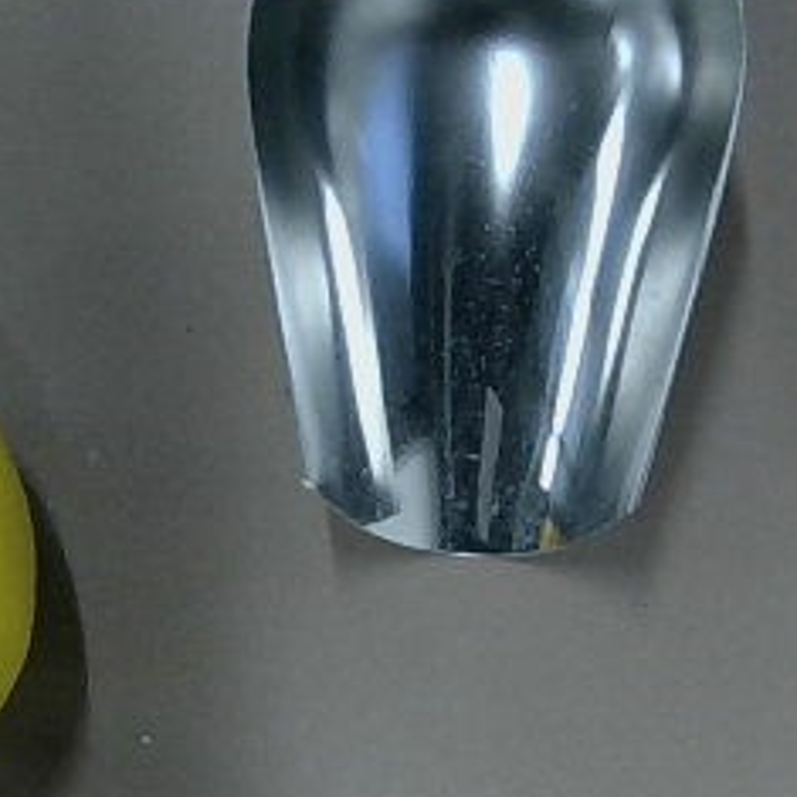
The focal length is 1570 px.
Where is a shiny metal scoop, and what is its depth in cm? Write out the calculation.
Pixel: (500, 15)
Opposite edges: (259, 145), (727, 145)
Size in the image = 727 - 259 = 468 px
Physical size ≈ 9.4 cm
Depth = focal length × physical size / size in the image = 1570 × 9.4 / 468 = 31.5 cm
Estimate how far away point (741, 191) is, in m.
0.35
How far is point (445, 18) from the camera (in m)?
0.31
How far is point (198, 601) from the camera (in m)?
0.35
